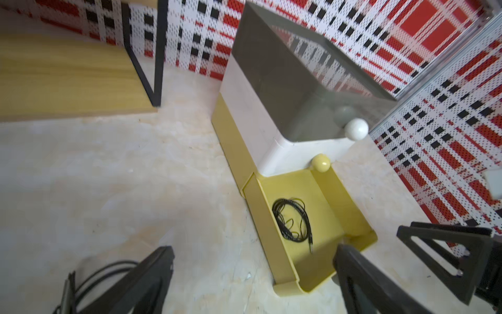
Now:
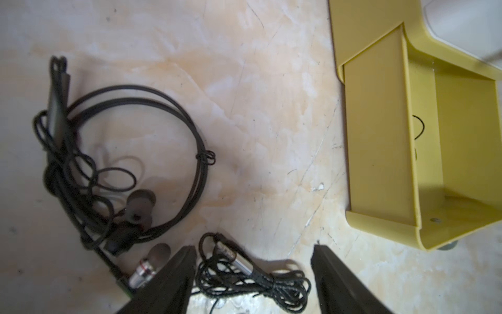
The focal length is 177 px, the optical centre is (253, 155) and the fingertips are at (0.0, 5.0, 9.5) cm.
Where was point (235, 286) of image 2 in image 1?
out of view
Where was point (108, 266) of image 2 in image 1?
out of view
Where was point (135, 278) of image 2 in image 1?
out of view
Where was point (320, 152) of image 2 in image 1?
[242, 251]
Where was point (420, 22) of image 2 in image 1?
[258, 171]
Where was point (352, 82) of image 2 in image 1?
[248, 199]
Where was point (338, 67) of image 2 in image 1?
[240, 190]
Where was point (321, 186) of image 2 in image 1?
[249, 275]
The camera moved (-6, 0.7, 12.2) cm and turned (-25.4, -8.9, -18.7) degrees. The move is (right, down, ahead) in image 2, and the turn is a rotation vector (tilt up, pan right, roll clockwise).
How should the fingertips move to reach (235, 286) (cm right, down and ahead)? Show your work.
Same point in image 1: out of view, so can't triangulate
Depth ≈ 11.3 cm
Right of the camera ≈ -1.2 cm
Down from the camera ≈ 7.9 cm
Offset = (right, down, depth) - fingertips = (-1.2, 7.9, 11.3) - (0.0, 5.0, 9.5) = (-1.2, 2.9, 1.8) cm
Between the fingers? no
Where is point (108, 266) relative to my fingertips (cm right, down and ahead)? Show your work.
Same point in image 1: out of view, so can't triangulate
Depth ≈ 9.7 cm
Right of the camera ≈ -8.1 cm
Down from the camera ≈ 5.8 cm
Offset = (right, down, depth) - fingertips = (-8.1, 5.8, 9.7) - (0.0, 5.0, 9.5) = (-8.1, 0.8, 0.2) cm
Between the fingers? no
